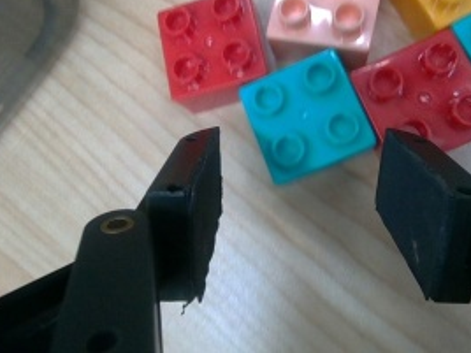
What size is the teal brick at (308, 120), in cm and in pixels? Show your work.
Actual span ≈ 3.2 cm
Edge pixels: (285, 66), (327, 165)
Apparent span = √((327 − 285)² + (165 − 66)²) = 108 px
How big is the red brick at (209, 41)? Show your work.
Actual span ≈ 3.4 cm
Edge pixels: (198, 1), (227, 102)
Apparent span = √((227 − 198)² + (102 − 1)²) = 105 px
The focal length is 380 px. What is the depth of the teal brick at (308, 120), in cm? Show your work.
Depth = focal length × actual span / apparent span = 380 × 3.2 / 108 = 11.3 cm
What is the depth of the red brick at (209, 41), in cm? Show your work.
Depth = focal length × actual span / apparent span = 380 × 3.4 / 105 = 12.3 cm
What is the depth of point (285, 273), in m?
0.124
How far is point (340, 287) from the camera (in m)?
0.120
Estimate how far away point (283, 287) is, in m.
0.124
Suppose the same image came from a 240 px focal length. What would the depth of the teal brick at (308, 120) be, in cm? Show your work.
Depth = focal length × actual span / apparent span = 240 × 3.2 / 108 = 7.1 cm
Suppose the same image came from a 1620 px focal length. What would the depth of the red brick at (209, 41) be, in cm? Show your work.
Depth = focal length × actual span / apparent span = 1620 × 3.4 / 105 = 52.5 cm
